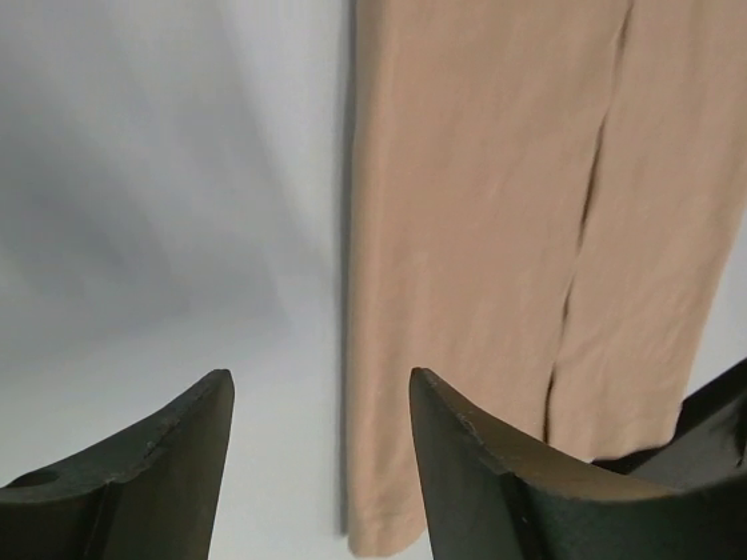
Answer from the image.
### Along the gripper's axis, how far is the tan cloth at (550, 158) ahead of the jaws in centimeters?
10.0 cm

### Is the tan cloth on the gripper's right or left side?
right

